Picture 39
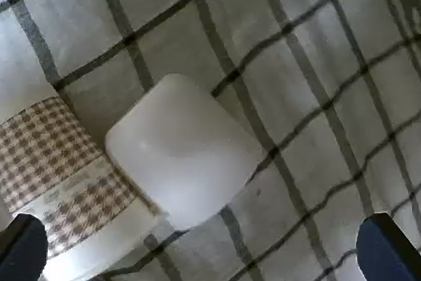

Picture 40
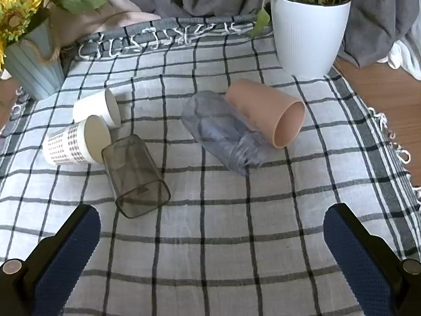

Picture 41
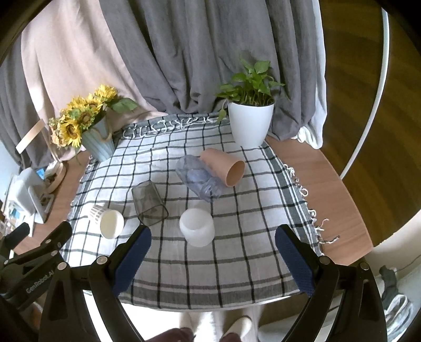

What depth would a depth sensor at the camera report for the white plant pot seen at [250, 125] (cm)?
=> Along the camera's viewing axis, the white plant pot seen at [250, 125] is 43.3 cm out.
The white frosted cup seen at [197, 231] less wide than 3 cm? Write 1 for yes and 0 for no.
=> 0
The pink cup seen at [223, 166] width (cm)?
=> Measured across, the pink cup seen at [223, 166] comes to 6.3 cm.
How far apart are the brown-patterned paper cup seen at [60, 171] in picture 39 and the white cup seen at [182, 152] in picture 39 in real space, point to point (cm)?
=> Straight-line distance, the brown-patterned paper cup seen at [60, 171] in picture 39 to the white cup seen at [182, 152] in picture 39: 5.9 cm.
